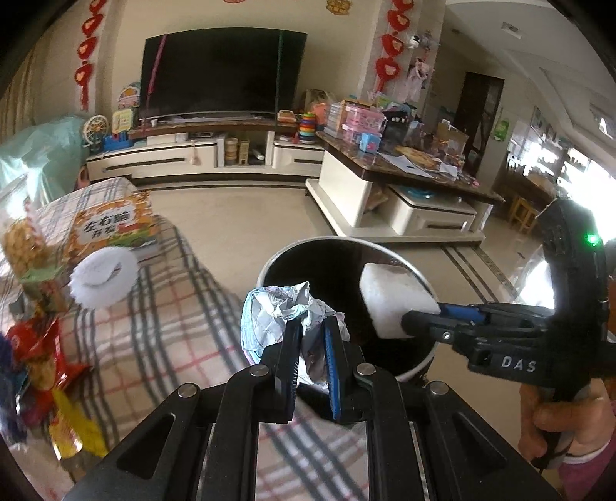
1. What's the depth to point column 442, row 247, in metres? Format: JSON
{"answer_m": 1.34}
2. Camera-to-point column 292, row 160 range, in metres? Format: JSON
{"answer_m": 1.52}
3. How far back from the lens is point column 331, row 134, in metres? Format: JSON
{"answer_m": 1.22}
4. Along the viewing direction, how far away is point column 234, row 230, in metres? Format: JSON
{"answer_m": 1.16}
5. What distance is point column 265, row 66 from the camera at, in metres? Format: JSON
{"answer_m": 1.15}
6. What's the depth to point column 409, row 219, in metres? Format: JSON
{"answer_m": 1.08}
7. i need the depth for point column 367, row 216
In metres, please. Format: JSON
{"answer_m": 1.21}
